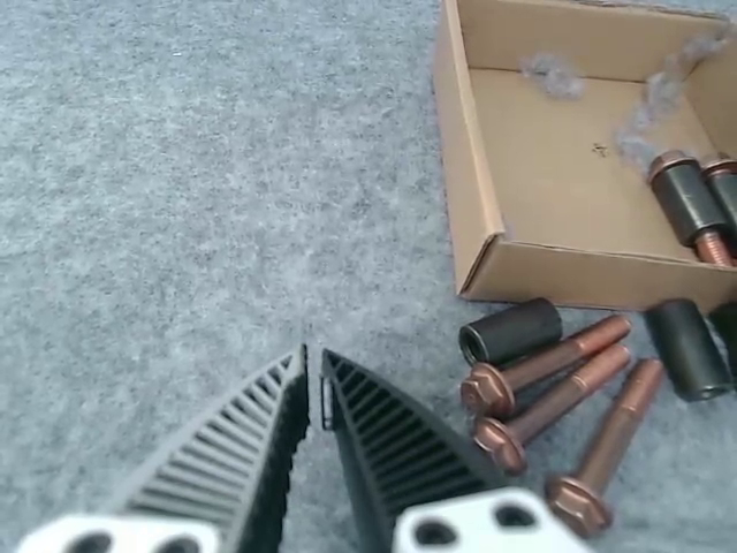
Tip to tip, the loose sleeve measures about 33 millimetres.
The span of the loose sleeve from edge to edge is 16 millimetres.
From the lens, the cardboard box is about 183 millimetres away.
